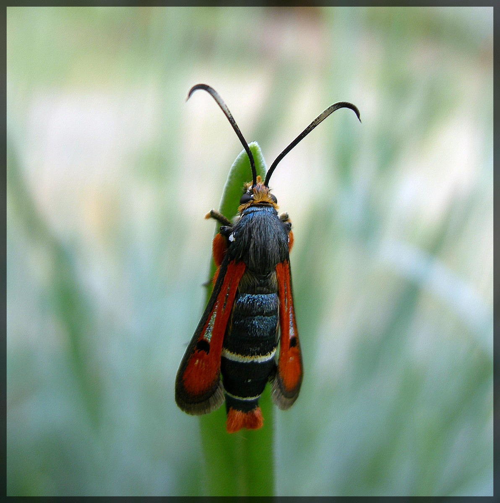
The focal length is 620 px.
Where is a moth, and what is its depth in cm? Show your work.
Location: (248, 305)
Edges: (230, 431), (329, 106)
Apparent size = √((329 - 230)² + (431 - 106)²) = 340 px
True size ≈ 1.9 cm
Depth = focal length · true size / apparent size = 620 · 1.9 / 340 = 3.5 cm
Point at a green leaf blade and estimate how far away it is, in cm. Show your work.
Location: (243, 446)
Edges: (238, 493), (253, 141)
Apparent size = √((253 - 238)² + (493 - 141)²) = 352 px
True size ≈ 1.7 cm
Depth = focal length · true size / apparent size = 620 · 1.7 / 352 = 3.0 cm
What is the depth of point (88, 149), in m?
0.05
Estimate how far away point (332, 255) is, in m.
0.05
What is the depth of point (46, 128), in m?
0.05
